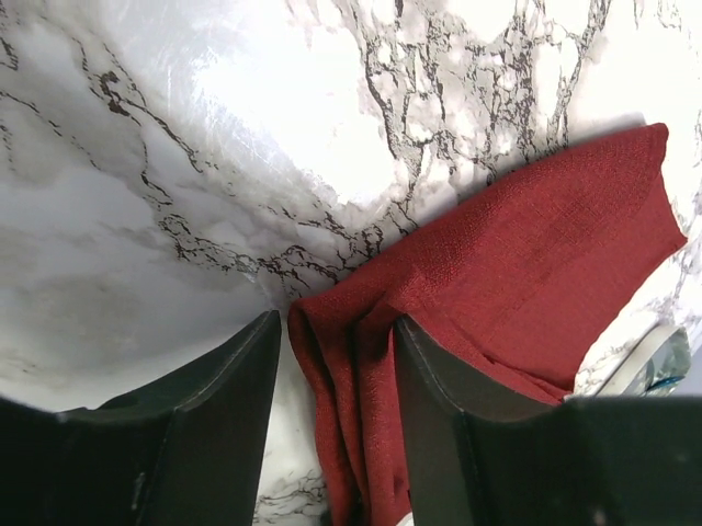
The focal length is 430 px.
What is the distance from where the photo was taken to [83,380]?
0.414ft

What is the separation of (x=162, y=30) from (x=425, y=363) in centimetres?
9.4

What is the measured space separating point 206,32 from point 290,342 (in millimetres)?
106

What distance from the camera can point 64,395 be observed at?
0.125 m

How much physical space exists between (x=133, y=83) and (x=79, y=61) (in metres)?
0.011

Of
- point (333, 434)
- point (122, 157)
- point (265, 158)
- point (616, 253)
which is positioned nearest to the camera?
point (122, 157)

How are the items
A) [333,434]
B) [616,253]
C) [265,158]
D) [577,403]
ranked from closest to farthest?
1. [577,403]
2. [265,158]
3. [333,434]
4. [616,253]

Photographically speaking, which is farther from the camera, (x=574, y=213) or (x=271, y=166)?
(x=574, y=213)

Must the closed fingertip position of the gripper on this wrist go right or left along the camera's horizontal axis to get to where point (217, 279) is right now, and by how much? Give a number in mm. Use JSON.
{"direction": "left", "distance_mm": 36}

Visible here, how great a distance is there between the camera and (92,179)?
0.101 m

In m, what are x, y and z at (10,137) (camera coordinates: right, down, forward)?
(-0.072, -0.027, 0.089)

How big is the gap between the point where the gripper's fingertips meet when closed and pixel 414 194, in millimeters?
57

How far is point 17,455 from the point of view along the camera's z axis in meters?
0.039

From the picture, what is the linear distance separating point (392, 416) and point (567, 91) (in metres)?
0.164

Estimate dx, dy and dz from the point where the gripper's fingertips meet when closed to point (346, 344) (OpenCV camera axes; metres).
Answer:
(0.003, 0.011, 0.018)

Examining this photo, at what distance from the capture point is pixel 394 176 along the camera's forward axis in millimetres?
154

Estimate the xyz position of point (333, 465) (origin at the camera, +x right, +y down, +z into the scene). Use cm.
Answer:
(-1.0, 9.8, 21.3)

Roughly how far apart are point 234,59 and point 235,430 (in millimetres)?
88

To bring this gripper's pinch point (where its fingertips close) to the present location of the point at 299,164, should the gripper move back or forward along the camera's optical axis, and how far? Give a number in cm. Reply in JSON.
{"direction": "back", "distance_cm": 1.9}

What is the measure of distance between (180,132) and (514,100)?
0.127 metres

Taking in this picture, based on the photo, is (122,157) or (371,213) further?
(371,213)

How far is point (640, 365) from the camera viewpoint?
0.473 metres

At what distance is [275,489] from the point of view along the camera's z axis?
0.214 metres

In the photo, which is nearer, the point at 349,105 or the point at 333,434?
the point at 349,105

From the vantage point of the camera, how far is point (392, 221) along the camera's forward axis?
16.4 cm

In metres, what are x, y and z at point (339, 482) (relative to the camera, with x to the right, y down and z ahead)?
(-0.008, 0.112, 0.223)

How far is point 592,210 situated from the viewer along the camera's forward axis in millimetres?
218
